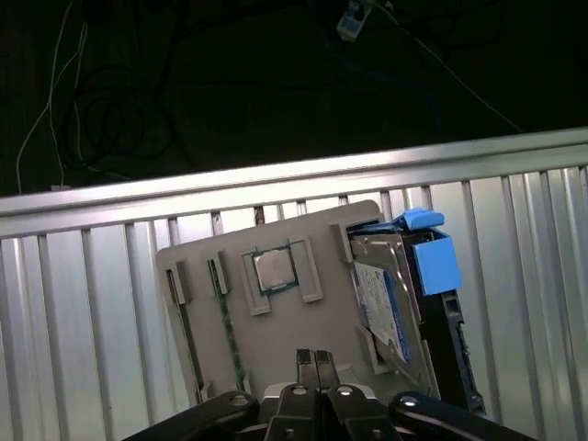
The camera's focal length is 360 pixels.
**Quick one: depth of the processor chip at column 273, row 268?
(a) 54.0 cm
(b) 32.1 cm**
b

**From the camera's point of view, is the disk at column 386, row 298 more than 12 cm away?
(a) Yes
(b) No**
a

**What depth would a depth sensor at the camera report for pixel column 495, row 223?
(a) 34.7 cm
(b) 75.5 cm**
a

